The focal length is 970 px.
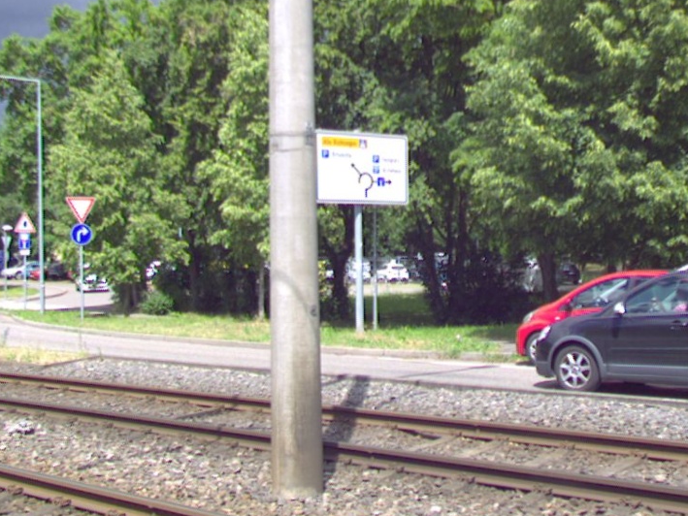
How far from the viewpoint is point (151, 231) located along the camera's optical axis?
3083cm

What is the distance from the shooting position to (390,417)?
9.45 metres

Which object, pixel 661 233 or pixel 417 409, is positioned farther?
pixel 661 233

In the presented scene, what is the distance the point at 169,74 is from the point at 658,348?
95.5 ft

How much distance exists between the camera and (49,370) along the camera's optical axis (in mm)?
15319

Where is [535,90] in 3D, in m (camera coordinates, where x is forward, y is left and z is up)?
(16.63, -3.32, 2.81)

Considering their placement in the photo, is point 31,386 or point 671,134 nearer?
point 31,386

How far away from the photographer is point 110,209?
103ft

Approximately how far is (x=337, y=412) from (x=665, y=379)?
3.62 metres

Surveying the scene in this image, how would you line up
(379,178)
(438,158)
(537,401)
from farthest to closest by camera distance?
(438,158) > (379,178) > (537,401)

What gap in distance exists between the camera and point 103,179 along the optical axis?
3151 centimetres

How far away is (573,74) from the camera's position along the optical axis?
55.9ft

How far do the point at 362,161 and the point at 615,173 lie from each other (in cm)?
567

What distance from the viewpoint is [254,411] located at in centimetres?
1079

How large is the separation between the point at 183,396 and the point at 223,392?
0.73 m

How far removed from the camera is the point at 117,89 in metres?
32.2

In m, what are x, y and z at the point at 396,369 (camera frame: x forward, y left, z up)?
(15.20, -0.84, -1.71)

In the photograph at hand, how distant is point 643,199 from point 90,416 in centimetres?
994

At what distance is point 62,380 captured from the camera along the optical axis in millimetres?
13508

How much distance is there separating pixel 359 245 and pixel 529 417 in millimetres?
29411

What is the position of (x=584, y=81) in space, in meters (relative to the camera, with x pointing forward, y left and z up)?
(16.72, -4.20, 2.98)

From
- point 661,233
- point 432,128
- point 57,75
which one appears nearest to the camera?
point 661,233

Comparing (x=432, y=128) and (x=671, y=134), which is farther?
(x=432, y=128)
